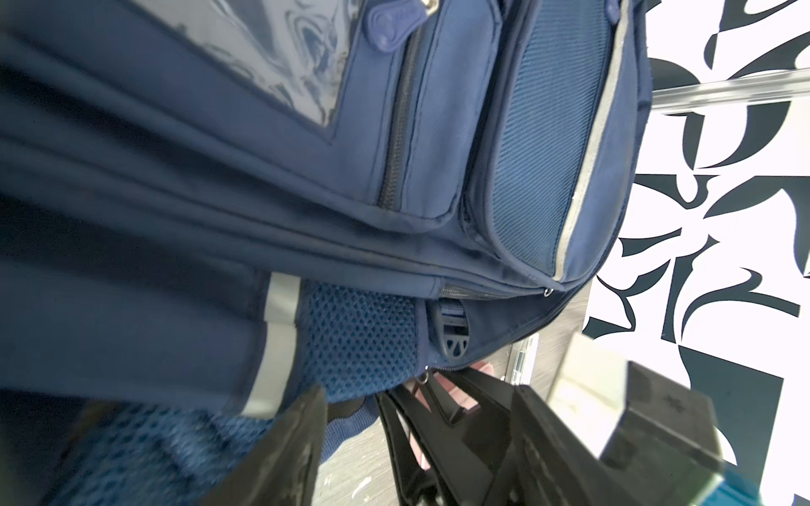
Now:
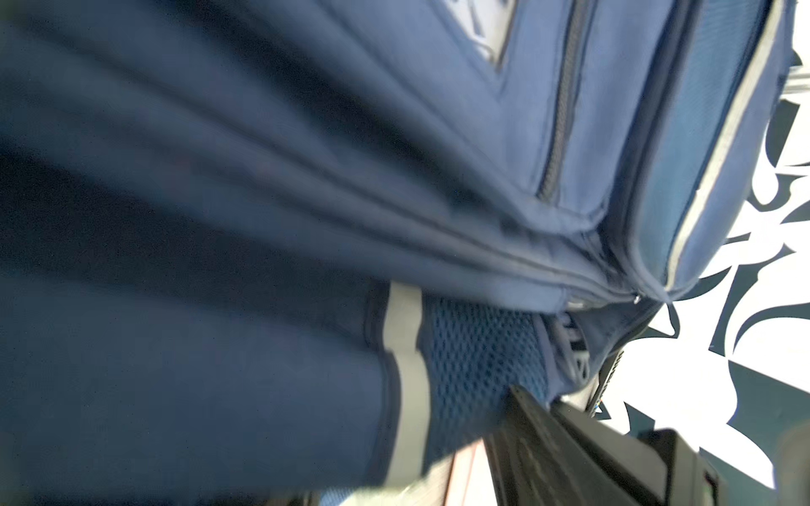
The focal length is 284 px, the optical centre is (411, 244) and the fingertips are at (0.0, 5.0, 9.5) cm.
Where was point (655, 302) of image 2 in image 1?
[558, 292]
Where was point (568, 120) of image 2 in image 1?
[404, 151]
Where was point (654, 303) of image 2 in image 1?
[562, 294]
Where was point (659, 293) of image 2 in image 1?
[547, 282]
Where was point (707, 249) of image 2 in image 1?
[598, 243]
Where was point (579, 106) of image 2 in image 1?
[415, 140]
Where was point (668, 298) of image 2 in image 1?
[562, 287]
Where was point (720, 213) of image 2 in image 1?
[602, 213]
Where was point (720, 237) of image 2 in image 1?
[606, 232]
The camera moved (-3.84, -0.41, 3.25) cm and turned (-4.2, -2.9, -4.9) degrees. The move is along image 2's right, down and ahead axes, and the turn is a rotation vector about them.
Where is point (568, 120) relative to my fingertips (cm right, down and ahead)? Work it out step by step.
Match in image 1: (404, 151)
Lens distortion: small
With the camera's turn undone = (404, 151) rotated by (4.2, 2.9, 4.9) degrees = (427, 128)
Disparity in x = 427 - 568 = -141 px
Pixels from centre = 427 - 411 = 16 px
Depth = (focal length · move right - pixels from centre · move ahead) / disparity = (284 · (-3.84) - 16 · 3.25) / (-141) = (-1090.56 - 52) / (-141) = -1142.56 / (-141) = 8.1 cm
Right of the camera ≈ 4.5 cm
Down from the camera ≈ -3.3 cm
From the fingertips = (right, down, depth) - fingertips = (4.5, -3.3, 8.1) - (0.0, 5.0, 9.5) = (4.5, -8.3, -1.4) cm
Between the fingers? no
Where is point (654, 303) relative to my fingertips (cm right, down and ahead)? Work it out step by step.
Match in image 1: (562, 294)
Lens distortion: small
With the camera's turn undone = (562, 294) rotated by (4.2, 2.9, 4.9) degrees = (575, 287)
Disparity in x = 575 - 654 = -79 px
Pixels from centre = 575 - 411 = 164 px
Depth = (focal length · move right - pixels from centre · move ahead) / disparity = (284 · (-3.84) - 164 · 3.25) / (-79) = (-1090.56 - 533) / (-79) = -1623.56 / (-79) = 20.6 cm
Right of the camera ≈ 17.7 cm
Down from the camera ≈ 4.0 cm
From the fingertips = (right, down, depth) - fingertips = (17.7, 4.0, 20.6) - (0.0, 5.0, 9.5) = (17.7, -1.0, 11.1) cm
Between the fingers? no
